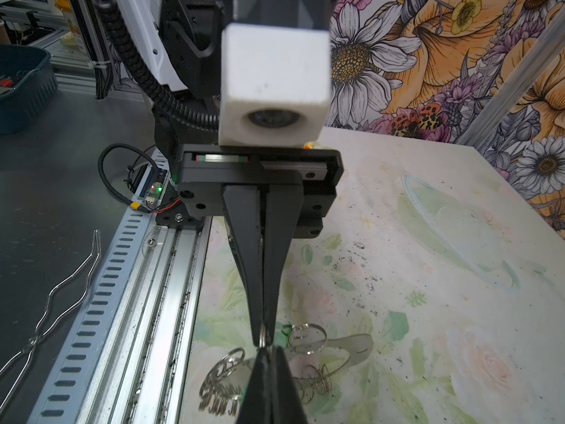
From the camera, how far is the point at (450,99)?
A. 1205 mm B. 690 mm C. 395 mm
B. 690 mm

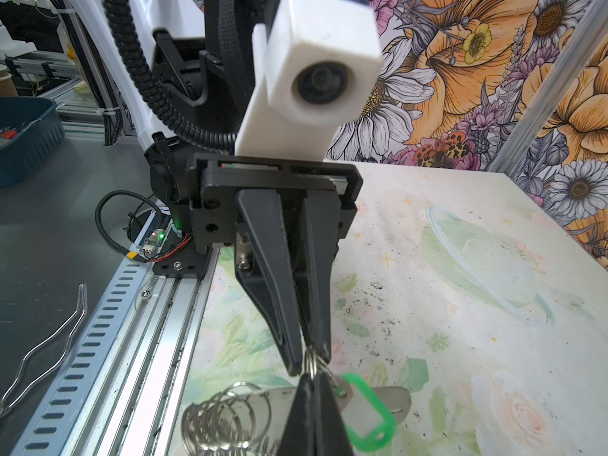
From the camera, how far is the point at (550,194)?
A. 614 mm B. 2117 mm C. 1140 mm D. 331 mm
A. 614 mm

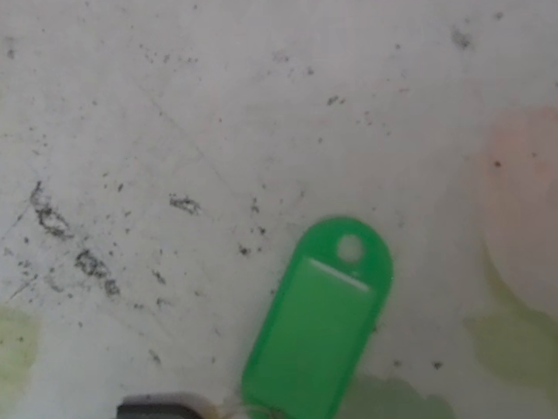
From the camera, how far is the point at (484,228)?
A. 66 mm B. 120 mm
B. 120 mm

